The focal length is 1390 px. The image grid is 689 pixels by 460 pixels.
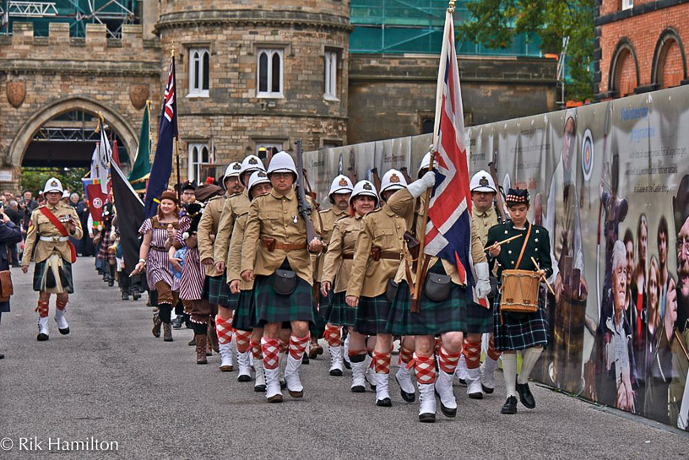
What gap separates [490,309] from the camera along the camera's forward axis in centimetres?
1145

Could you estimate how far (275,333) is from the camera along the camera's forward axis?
11461 mm

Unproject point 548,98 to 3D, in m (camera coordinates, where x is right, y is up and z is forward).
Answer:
(7.23, 4.67, 49.25)

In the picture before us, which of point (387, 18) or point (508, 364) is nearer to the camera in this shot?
point (508, 364)

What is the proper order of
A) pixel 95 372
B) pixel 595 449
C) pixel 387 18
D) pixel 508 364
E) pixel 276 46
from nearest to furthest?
1. pixel 595 449
2. pixel 508 364
3. pixel 95 372
4. pixel 276 46
5. pixel 387 18

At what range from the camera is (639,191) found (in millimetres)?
10836

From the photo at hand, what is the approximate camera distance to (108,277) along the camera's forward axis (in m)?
28.2

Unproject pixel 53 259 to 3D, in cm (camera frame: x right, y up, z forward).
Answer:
(-351, -36, 1675)

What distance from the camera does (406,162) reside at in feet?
57.3

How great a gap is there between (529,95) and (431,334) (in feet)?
130

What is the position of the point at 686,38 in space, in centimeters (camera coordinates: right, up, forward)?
(760, 426, 3089)

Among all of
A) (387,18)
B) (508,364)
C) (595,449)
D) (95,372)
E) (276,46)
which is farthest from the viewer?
(387,18)

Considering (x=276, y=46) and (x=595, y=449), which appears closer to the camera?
(x=595, y=449)

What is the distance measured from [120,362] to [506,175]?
4297 mm

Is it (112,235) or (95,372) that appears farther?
(112,235)

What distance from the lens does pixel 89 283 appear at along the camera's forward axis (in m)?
28.3

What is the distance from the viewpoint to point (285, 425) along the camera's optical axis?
991 centimetres

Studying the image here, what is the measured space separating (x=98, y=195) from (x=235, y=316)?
61.3 feet

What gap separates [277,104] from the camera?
147ft

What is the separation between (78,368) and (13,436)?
13.4 ft

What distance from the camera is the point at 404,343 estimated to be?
36.5 ft

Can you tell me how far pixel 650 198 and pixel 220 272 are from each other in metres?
3.91

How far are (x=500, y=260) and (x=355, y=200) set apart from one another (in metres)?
1.70
